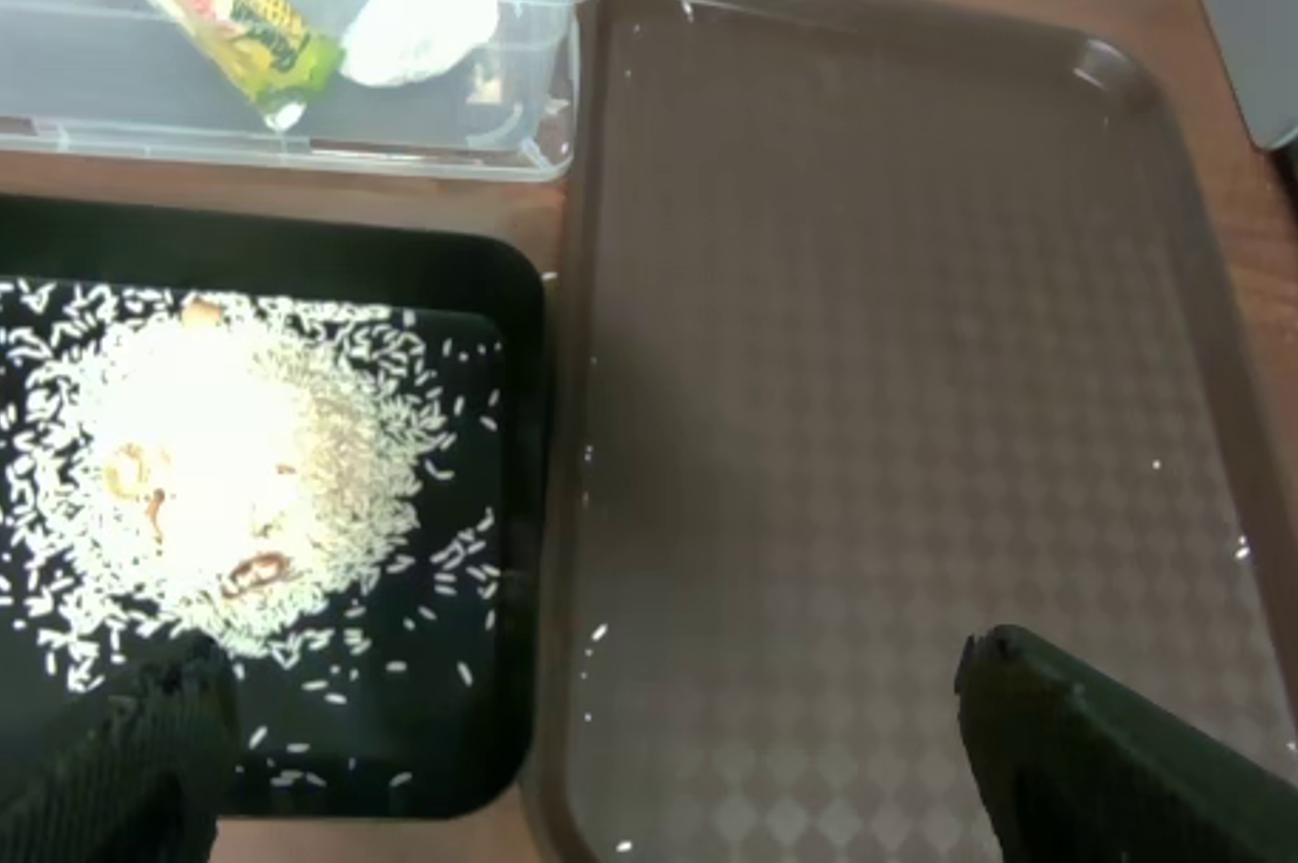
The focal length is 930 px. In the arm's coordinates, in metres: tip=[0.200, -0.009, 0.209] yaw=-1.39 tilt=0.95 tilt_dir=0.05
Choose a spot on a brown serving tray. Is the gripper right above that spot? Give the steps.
Brown serving tray: at (910, 438)
Where the gripper would land: (458, 780)
Gap right in the picture ≈ 0.168 m
Gap up in the picture ≈ 0.127 m
Picture right, in the arm's axes = (cos(yaw), sin(yaw)) = (cos(-1.39), sin(-1.39)) = (0.180, -0.984)
Picture up, in the arm's axes = (-sin(yaw), cos(yaw)) = (0.984, 0.180)
Move = gap right × picture right + gap up × picture up = 0.168 × (0.180, -0.984) + 0.127 × (0.984, 0.180) = (0.155, -0.142) m
Target = tip + move = (0.200, -0.009) + (0.155, -0.142) = (0.355, -0.151) m
Length of the move = √(0.155² + (-0.142)²) = 0.210 m
Lined up (within 0.02 m)? 0.210 ≥ 0.02, so no
